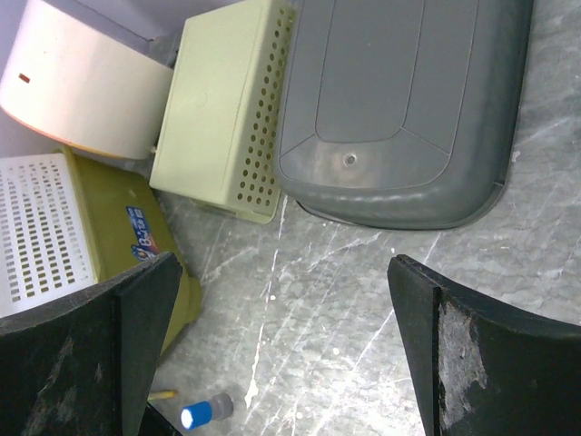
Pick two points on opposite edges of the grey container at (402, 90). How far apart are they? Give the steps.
True size ≈ 24.1 cm
Edges: (283, 90), (516, 122)
Size in the image = sqrt((516 - 283)^2 + (122 - 90)^2) = 235 px
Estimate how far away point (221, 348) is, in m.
0.517
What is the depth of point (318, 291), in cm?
42.5
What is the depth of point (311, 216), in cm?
44.6
